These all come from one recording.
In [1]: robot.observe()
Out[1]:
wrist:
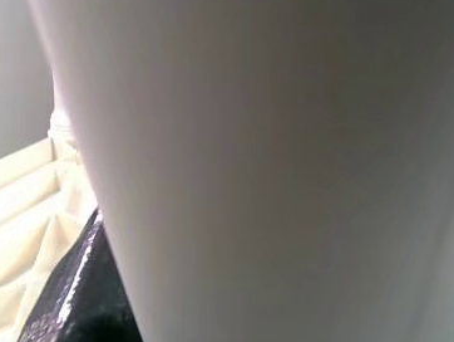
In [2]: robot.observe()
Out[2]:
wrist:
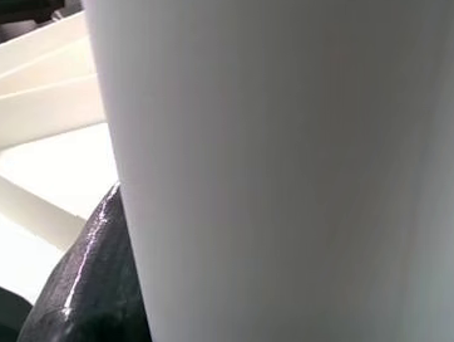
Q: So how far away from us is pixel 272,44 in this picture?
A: Approximately 44mm.
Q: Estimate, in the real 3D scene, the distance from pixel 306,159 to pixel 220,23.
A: approx 16mm
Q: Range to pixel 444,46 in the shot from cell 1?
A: Looks like 41mm.
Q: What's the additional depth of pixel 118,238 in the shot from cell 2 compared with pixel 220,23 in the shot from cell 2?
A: That's about 26mm.
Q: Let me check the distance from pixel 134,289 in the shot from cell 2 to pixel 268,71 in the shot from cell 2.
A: Just about 32mm.
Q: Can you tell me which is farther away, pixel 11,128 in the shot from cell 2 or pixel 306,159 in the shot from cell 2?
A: Pixel 11,128 in the shot from cell 2 is more distant.
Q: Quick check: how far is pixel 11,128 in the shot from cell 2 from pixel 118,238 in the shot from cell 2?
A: About 281mm apart.
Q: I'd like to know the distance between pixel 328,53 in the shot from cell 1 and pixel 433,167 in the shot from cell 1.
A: About 17mm.
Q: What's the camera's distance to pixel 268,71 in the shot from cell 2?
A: Roughly 45mm from the viewpoint.
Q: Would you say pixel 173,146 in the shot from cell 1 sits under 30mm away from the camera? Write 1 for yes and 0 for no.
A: 0
